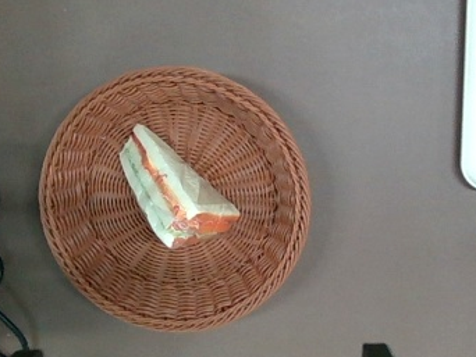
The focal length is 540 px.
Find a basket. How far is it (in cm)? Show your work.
Position in the image: (201, 285)
Edge pixels: (39, 198), (309, 198)
Apparent size = 309 - 39 = 270 px
Real size ≈ 29.1 cm
Depth = focal length · real size / apparent size = 540 · 29.1 / 270 = 58.2 cm
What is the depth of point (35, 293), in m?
0.65
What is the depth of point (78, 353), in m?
0.67
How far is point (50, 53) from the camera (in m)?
0.61
